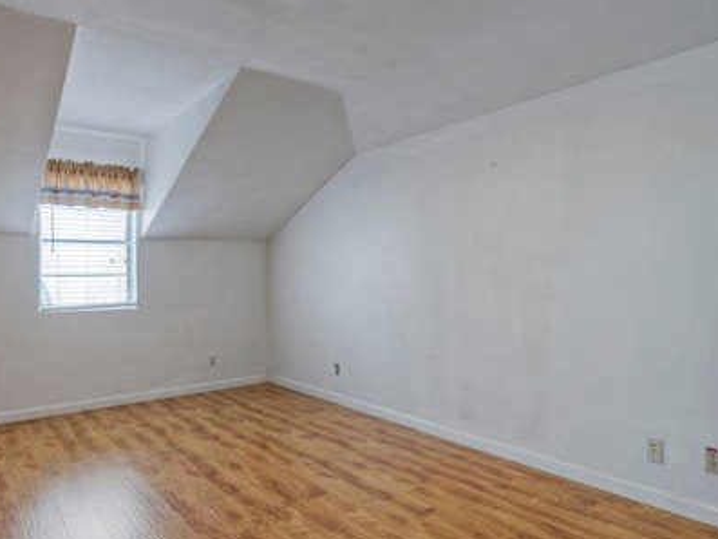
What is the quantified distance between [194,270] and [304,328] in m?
1.30

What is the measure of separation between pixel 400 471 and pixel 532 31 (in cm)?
265

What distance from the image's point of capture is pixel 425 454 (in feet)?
12.1

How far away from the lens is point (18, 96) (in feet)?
10.2

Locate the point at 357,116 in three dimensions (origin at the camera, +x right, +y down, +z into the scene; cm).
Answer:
(-2, -120, 429)

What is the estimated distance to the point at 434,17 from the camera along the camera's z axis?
280 cm

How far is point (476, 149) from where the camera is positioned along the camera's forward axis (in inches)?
150

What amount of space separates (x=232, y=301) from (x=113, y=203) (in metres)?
1.57

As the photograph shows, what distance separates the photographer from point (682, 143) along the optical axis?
2.78 m

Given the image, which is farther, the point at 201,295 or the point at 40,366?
the point at 201,295

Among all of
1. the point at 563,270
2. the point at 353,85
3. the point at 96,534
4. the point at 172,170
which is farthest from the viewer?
the point at 172,170

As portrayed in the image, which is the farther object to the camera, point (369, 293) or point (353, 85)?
point (369, 293)

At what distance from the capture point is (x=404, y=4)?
105 inches

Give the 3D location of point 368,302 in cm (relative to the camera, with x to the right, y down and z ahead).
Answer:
(8, 29, 478)

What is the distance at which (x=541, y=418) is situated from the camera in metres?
3.40

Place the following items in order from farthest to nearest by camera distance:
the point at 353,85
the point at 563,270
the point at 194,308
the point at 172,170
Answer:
1. the point at 194,308
2. the point at 172,170
3. the point at 353,85
4. the point at 563,270

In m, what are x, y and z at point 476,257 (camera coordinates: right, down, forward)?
(0.82, -0.08, 3.81)

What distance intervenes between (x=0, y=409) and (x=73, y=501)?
2.11m

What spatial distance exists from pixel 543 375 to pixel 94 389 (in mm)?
3937

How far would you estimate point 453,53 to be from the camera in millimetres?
3232

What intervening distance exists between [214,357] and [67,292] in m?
1.56

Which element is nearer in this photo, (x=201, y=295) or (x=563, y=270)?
(x=563, y=270)

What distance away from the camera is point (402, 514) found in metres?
2.79
